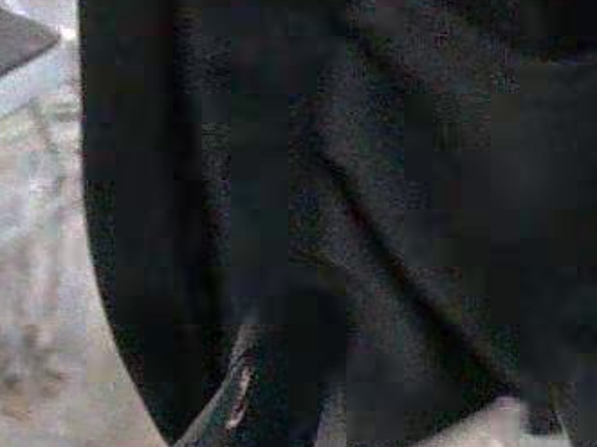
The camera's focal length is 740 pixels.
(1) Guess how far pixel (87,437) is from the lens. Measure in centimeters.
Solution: 100.0
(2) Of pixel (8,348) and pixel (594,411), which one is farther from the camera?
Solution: pixel (8,348)
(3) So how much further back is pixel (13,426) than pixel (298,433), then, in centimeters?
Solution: 97.6
